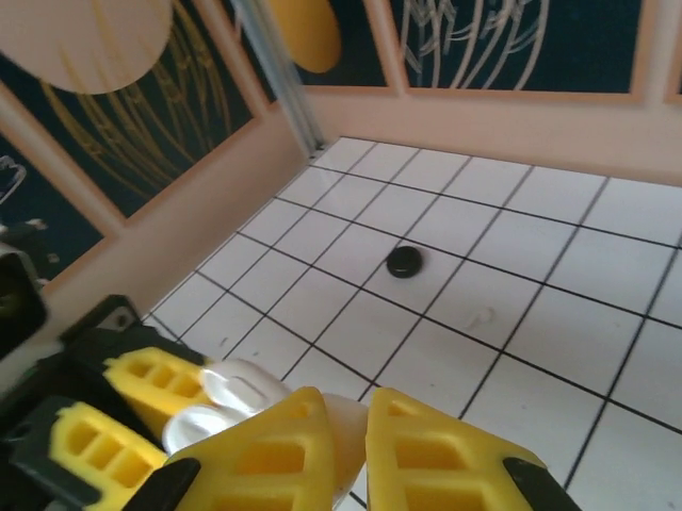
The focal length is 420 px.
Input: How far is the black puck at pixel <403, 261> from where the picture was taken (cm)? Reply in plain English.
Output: Close to 55.3 centimetres.
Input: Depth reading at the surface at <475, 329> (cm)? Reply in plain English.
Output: It's roughly 46.5 centimetres from the lens.
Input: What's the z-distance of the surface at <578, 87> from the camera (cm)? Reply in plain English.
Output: Somewhere near 50.6 centimetres.
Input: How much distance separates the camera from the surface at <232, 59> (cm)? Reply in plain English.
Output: Roughly 75.3 centimetres.
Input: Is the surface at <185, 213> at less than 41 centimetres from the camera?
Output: No.
